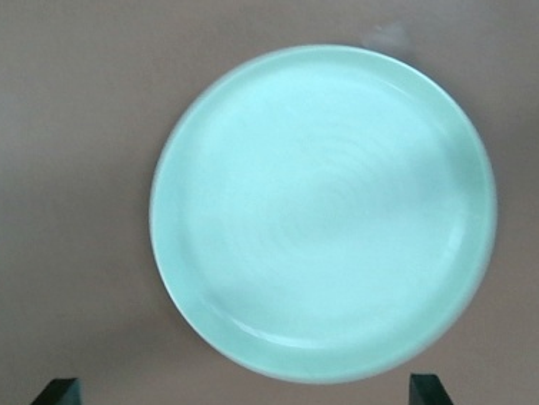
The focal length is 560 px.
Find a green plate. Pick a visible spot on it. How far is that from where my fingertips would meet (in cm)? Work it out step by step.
Where the fingertips would meet: pixel (248, 387), depth ≈ 16.4 cm
Green plate: pixel (325, 185), depth ≈ 30.9 cm
Forward = object depth - fingertip depth = 30.9 - 16.4 = 14.5 cm
Right of the fingertips ≈ 3.4 cm
Down from the fingertips ≈ -5.8 cm
Distance = sqrt(forward^2 + right^2 + down^2) = sqrt(14.5^2 + 3.4^2 + (-5.8)^2) = 16.0 cm
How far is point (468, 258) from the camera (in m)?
0.316
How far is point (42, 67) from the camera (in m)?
0.287
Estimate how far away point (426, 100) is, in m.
0.299
